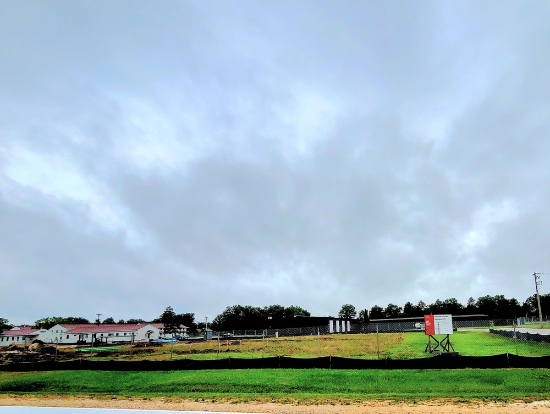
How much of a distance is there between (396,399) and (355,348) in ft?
60.6

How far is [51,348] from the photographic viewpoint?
48.1 m

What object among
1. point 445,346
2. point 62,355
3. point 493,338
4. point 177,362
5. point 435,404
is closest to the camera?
point 435,404

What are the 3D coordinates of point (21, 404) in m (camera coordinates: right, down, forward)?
(-8.70, 6.79, 13.96)

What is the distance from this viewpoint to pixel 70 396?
50.6 feet

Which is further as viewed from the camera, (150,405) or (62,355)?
(62,355)

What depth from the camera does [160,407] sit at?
503 inches

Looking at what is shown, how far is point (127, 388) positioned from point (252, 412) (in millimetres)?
7070

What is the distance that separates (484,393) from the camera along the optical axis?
12961 mm

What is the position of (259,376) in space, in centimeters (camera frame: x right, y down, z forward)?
(-65, 706, 1692)

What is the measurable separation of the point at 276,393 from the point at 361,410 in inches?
141

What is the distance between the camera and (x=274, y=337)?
2244 inches

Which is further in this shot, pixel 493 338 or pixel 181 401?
pixel 493 338

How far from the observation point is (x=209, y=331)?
67.4 m

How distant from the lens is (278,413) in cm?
1156

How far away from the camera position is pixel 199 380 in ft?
55.3

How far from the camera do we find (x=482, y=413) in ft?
36.0

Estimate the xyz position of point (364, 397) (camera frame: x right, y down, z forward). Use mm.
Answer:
(2932, 6205, 13273)

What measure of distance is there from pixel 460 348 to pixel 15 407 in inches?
962

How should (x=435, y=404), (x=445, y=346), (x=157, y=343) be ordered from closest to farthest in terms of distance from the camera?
(x=435, y=404)
(x=445, y=346)
(x=157, y=343)

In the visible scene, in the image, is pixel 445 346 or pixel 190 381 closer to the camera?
pixel 190 381

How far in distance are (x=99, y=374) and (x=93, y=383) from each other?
1.83m

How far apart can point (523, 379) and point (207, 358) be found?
18976 millimetres
